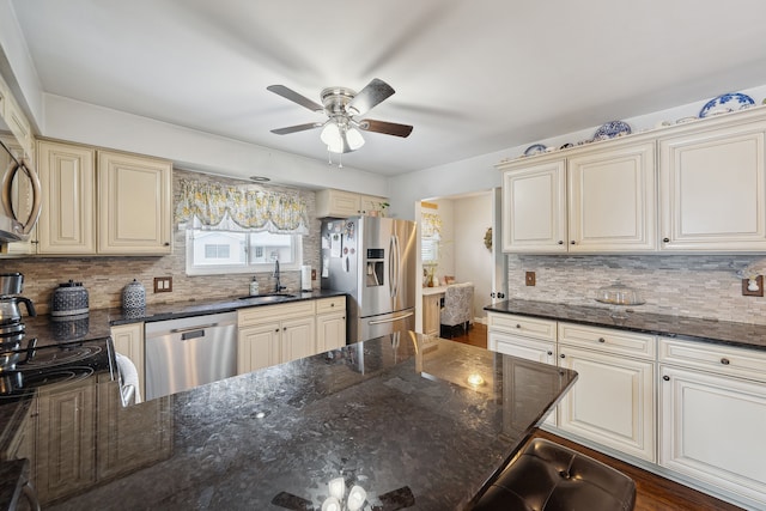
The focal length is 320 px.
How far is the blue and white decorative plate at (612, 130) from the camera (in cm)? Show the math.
Opposite edges: (592, 136), (631, 128)
Physical size ≈ 30.6 cm
Size in the image = √((631 − 592)² + (136 − 128)²) = 40 px
Depth = focal length × physical size ÷ size in the image = 320 × 30.6 ÷ 40 = 244.8 cm
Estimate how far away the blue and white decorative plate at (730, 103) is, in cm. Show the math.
Opposite edges: (698, 113), (754, 101)
Physical size ≈ 36.5 cm
Size in the image = √((754 − 698)² + (113 − 101)²) = 57 px
Depth = focal length × physical size ÷ size in the image = 320 × 36.5 ÷ 57 = 204.9 cm
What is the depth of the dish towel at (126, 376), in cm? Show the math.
Opposite edges: (119, 353), (127, 406)
Physical size ≈ 23.7 cm
Size in the image = √((127 − 119)² + (406 − 353)²) = 54 px
Depth = focal length × physical size ÷ size in the image = 320 × 23.7 ÷ 54 = 140.4 cm
